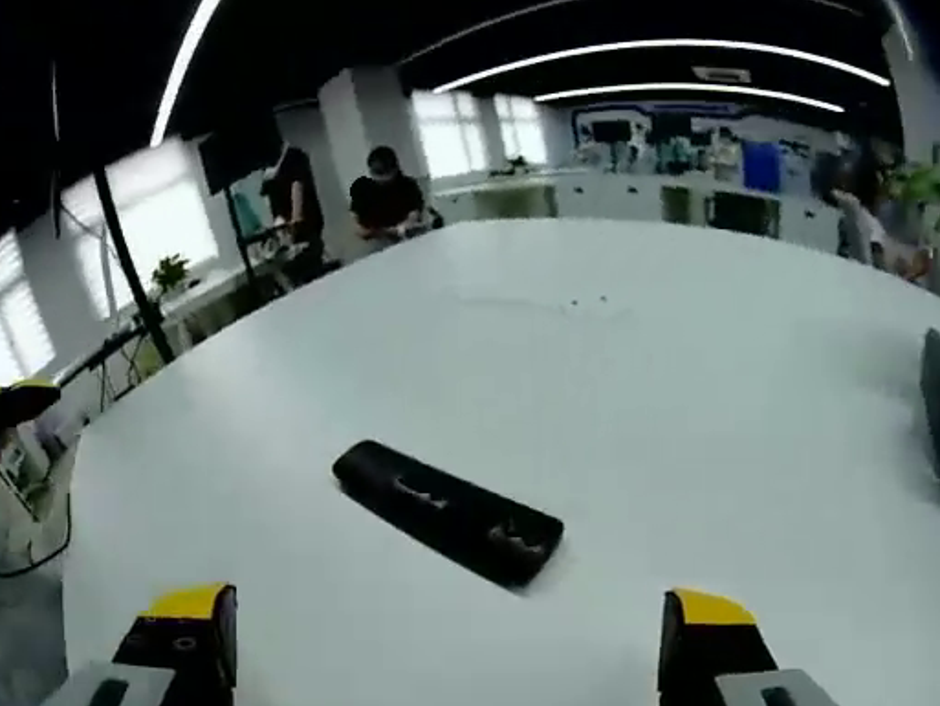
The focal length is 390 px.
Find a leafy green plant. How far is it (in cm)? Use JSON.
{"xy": [171, 274], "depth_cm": 207.7}
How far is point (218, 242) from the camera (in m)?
3.119
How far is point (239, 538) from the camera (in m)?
0.227
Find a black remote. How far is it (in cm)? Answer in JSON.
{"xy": [475, 527], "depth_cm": 18.2}
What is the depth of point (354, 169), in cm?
302.3
